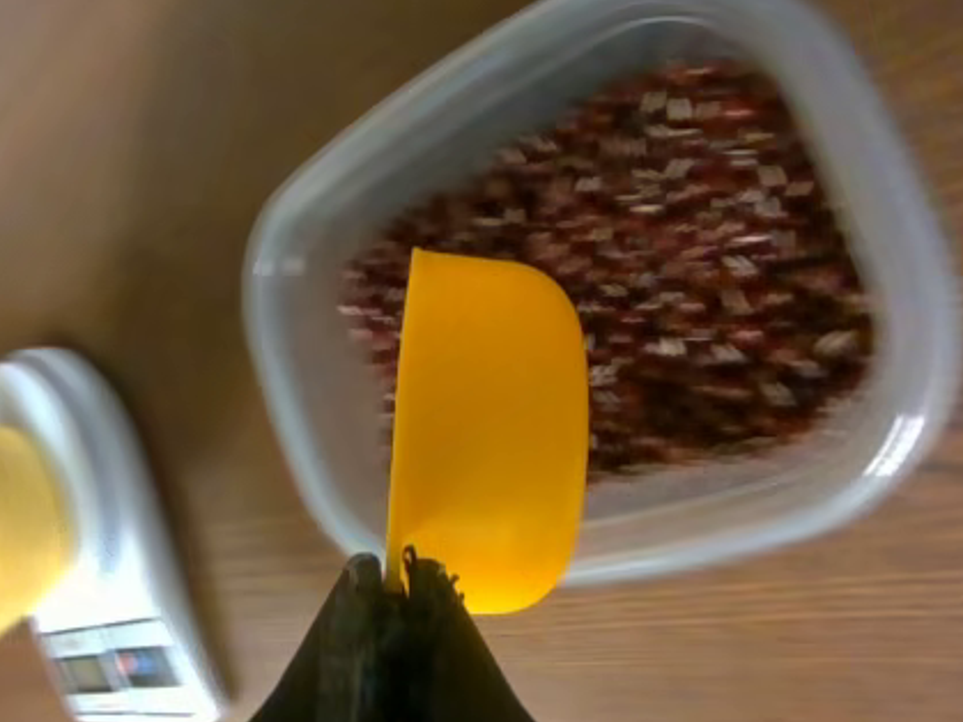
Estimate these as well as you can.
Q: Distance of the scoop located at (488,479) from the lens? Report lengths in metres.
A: About 0.109 metres.
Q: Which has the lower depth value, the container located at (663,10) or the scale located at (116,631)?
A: The container, it seems.
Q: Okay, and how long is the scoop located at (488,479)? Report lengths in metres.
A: It's about 0.056 metres long.
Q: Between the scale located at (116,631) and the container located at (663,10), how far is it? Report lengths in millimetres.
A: approx 406 millimetres
